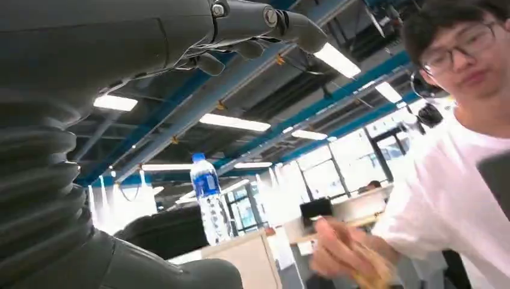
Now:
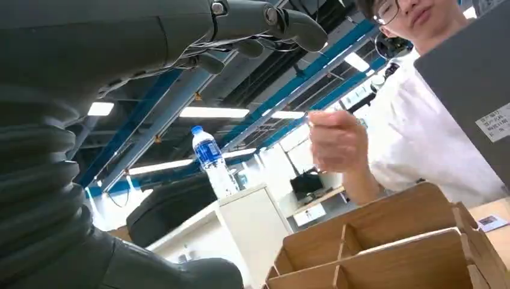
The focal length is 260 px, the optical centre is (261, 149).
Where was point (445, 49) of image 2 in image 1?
out of view
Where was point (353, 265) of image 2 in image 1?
out of view
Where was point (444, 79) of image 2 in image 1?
out of view
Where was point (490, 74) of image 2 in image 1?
out of view
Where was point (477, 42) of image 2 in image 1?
out of view
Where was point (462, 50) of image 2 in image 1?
out of view
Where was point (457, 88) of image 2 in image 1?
out of view
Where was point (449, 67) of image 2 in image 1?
out of view
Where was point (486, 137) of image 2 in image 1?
out of view
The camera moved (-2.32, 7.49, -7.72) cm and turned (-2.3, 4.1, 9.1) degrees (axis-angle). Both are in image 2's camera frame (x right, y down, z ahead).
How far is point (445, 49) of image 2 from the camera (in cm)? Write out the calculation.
In image 1: out of view, so can't triangulate
Depth ≈ 27.4 cm
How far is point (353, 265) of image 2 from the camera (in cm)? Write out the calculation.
In image 1: out of view, so can't triangulate
Depth ≈ 22.9 cm
